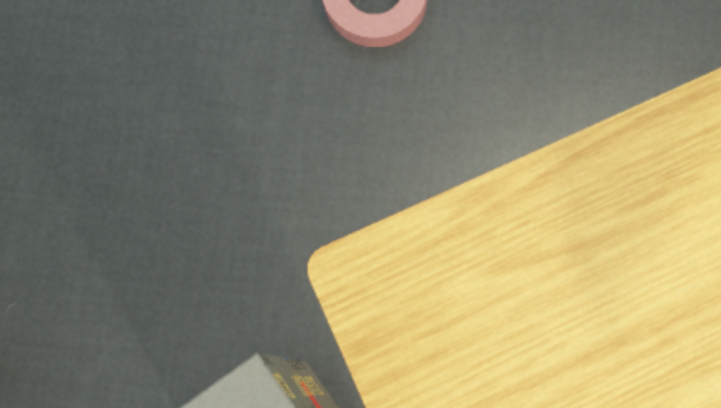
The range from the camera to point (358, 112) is 67.5 centimeters.
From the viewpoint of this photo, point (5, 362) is 66.5 centimeters away.
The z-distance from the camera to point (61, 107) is 68.4 centimeters.
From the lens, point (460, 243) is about 66.1 centimeters away.
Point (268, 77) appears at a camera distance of 68.0 centimeters.
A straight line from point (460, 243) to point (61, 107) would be 23.0 centimeters long.
